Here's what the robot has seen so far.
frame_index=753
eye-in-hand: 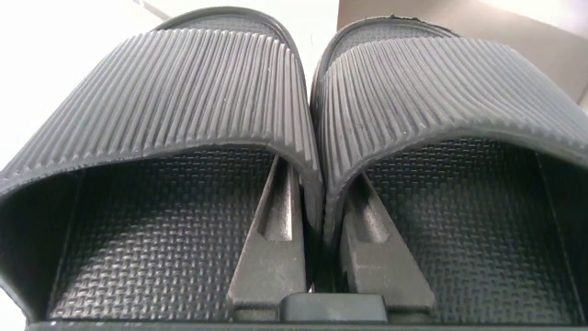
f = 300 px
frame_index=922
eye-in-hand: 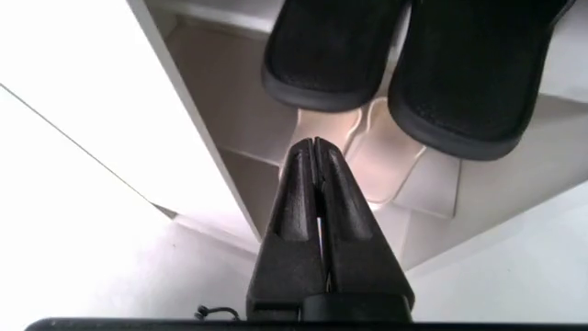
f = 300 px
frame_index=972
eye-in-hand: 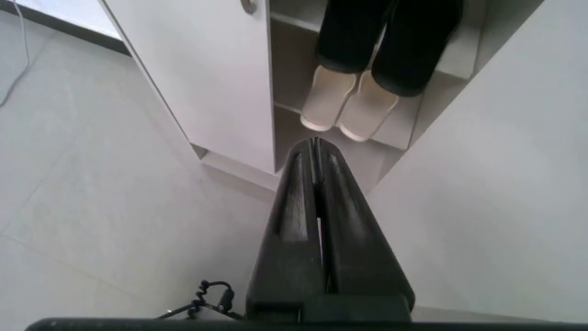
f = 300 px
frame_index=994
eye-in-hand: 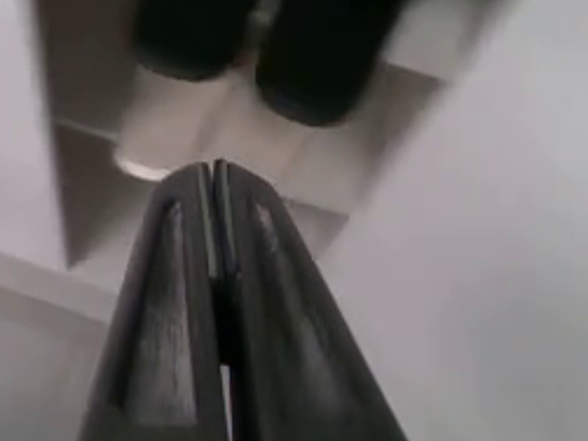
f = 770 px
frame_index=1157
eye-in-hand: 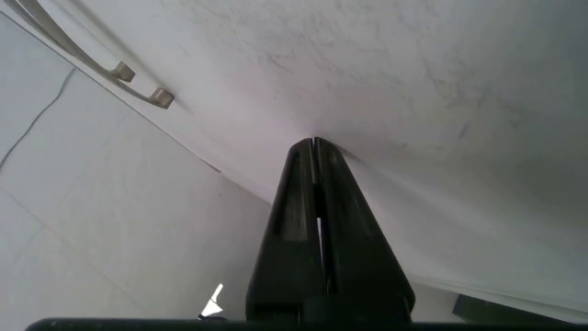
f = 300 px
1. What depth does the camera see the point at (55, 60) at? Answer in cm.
113.1 cm
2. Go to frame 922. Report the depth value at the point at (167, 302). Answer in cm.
61.7 cm
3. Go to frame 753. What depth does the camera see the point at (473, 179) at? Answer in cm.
11.4 cm
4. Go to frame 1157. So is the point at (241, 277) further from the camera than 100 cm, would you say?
No
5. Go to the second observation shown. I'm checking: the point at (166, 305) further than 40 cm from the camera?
Yes
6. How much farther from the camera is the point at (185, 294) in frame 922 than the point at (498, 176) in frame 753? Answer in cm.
50.5 cm
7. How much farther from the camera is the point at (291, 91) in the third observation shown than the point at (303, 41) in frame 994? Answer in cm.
13.9 cm
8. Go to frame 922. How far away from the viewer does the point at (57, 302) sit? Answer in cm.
64.1 cm
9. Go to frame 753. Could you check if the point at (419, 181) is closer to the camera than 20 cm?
Yes
